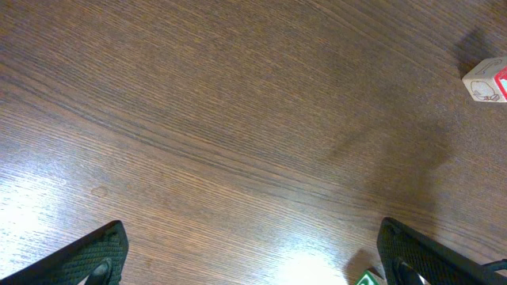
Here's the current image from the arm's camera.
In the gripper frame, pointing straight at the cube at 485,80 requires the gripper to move up.
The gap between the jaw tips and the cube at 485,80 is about 26.6 centimeters.
